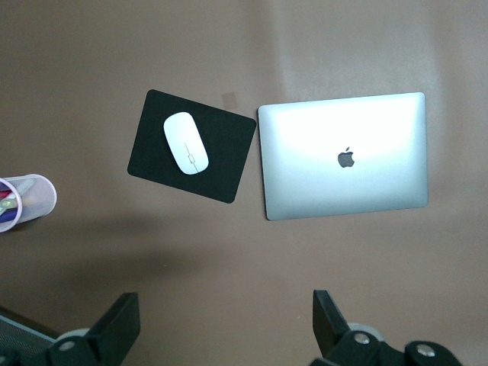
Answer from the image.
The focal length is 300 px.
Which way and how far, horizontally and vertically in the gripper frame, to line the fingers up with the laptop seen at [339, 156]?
18.0 cm right, 8.3 cm up
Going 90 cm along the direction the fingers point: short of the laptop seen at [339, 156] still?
No
